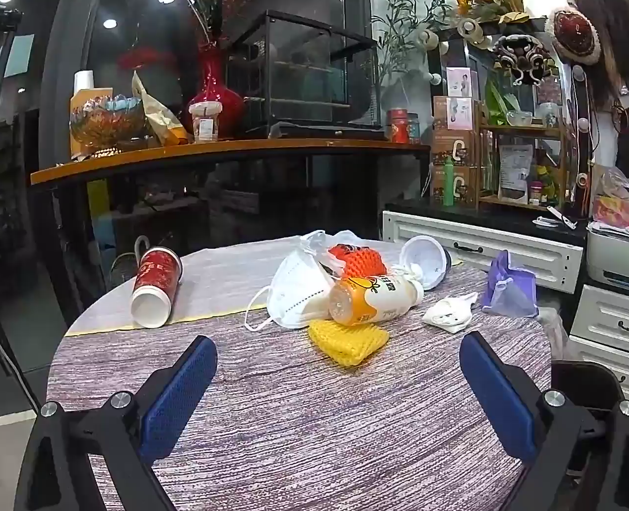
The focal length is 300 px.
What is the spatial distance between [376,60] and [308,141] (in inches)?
29.20

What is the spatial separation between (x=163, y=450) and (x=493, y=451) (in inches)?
8.85

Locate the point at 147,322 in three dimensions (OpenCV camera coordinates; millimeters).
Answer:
(-233, 92, 369)

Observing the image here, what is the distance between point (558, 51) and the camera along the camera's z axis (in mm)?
599

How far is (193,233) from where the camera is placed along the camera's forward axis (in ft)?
4.586

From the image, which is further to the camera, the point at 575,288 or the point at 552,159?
the point at 552,159

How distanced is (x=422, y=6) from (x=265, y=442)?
5.306ft

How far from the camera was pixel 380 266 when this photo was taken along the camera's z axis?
43.9cm

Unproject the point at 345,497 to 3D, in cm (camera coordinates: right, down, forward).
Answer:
(1.7, 16.2, 15.4)

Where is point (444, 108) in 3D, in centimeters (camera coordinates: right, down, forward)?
(51.1, -59.2, 103.1)

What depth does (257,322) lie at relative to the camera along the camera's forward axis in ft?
1.288

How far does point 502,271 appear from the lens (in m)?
0.355

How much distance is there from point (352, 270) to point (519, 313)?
9.63 inches

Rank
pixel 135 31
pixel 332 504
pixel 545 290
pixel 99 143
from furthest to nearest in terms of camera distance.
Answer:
pixel 135 31
pixel 545 290
pixel 99 143
pixel 332 504

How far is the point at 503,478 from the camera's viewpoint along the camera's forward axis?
0.459 feet

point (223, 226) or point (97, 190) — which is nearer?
point (97, 190)

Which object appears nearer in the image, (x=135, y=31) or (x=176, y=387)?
(x=176, y=387)

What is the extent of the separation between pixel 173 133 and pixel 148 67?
75.1cm

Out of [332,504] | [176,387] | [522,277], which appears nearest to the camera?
[176,387]

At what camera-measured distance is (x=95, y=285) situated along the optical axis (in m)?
0.900

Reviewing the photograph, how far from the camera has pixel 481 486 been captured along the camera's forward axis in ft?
0.458

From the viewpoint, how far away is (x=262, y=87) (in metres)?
0.938

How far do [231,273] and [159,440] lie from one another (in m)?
0.508
